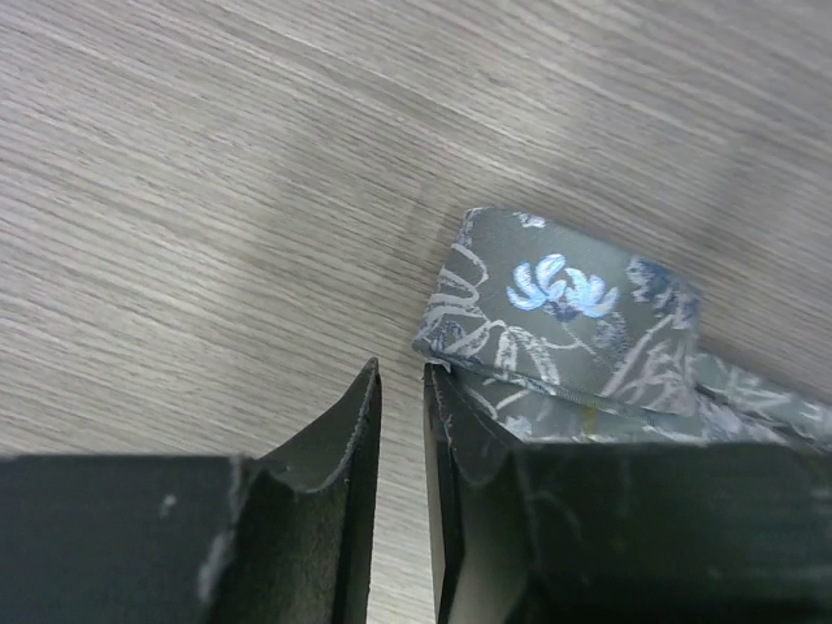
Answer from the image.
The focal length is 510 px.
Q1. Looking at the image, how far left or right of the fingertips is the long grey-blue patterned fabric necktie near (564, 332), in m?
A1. About 0.042m right, I think.

